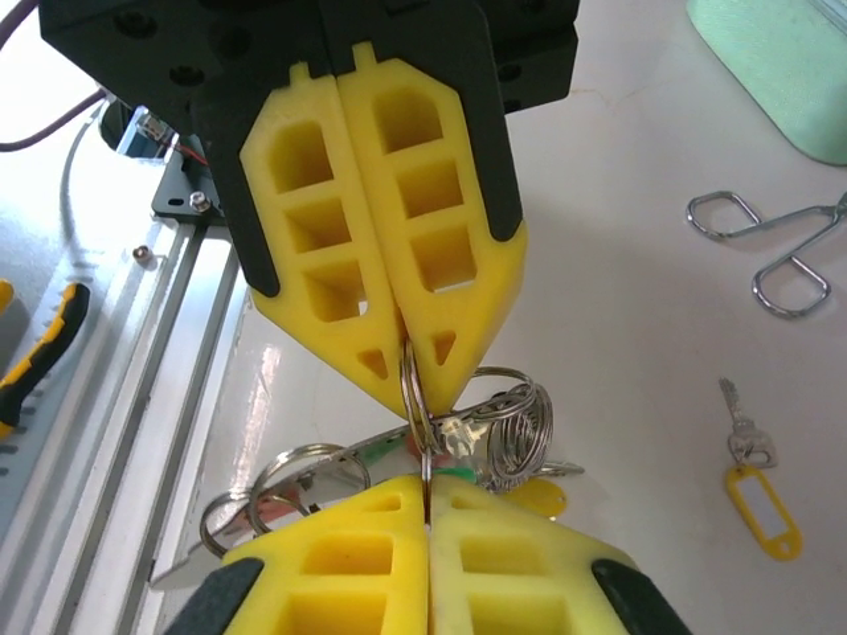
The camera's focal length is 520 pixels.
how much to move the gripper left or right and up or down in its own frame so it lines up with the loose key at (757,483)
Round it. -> Right by 0.18 m / down by 0.13 m.
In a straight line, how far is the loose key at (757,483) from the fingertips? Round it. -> Approximately 0.26 m.
